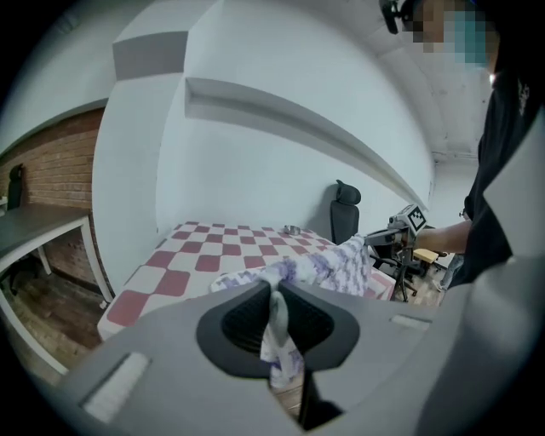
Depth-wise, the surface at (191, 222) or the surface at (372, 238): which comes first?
the surface at (372, 238)
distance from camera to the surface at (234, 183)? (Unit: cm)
about 69.6 cm
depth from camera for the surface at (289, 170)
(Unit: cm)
about 78.4 cm
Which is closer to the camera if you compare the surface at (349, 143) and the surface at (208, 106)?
the surface at (208, 106)
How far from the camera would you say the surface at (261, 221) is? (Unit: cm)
about 80.6 cm
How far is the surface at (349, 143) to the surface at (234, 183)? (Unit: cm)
about 90.4 cm
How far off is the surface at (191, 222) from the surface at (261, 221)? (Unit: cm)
about 41.0 cm
